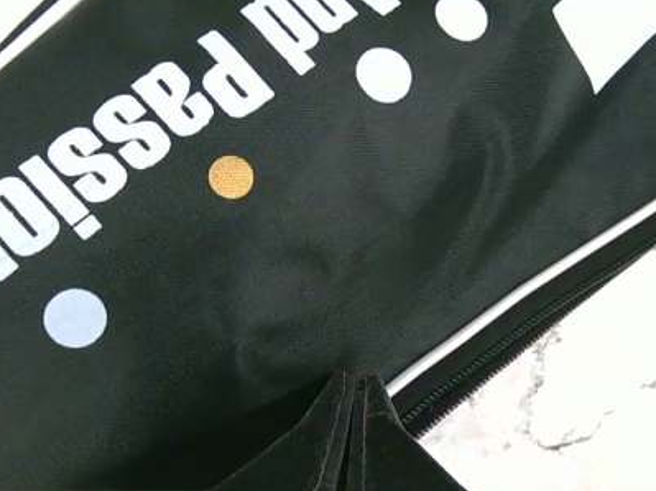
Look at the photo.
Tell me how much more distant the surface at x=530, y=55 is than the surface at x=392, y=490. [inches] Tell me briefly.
Close to 3.1 inches.
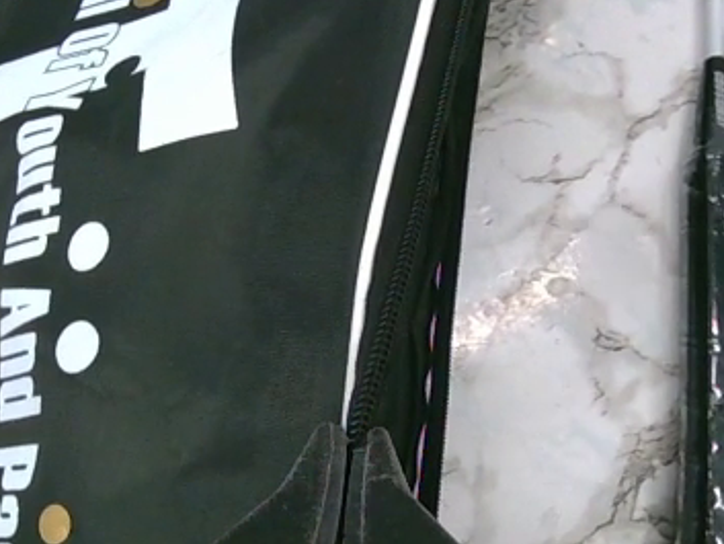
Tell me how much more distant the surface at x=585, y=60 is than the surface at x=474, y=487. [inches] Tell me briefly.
Close to 2.0 inches.
